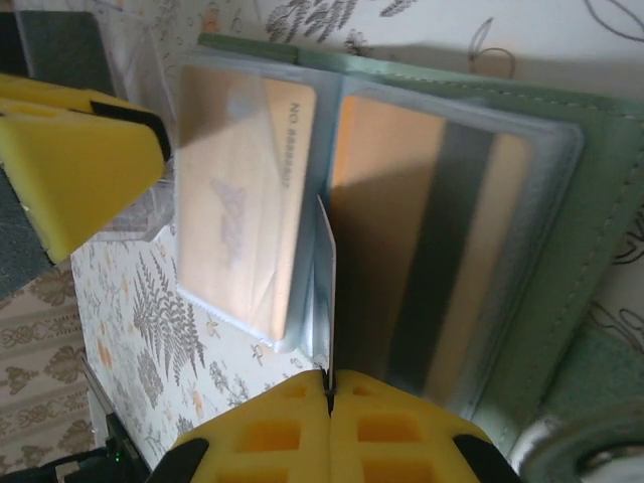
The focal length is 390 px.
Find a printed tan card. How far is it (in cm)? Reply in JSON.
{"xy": [245, 123], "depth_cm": 12.2}
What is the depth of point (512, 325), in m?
0.085
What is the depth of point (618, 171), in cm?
6.9
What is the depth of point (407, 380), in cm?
10.0
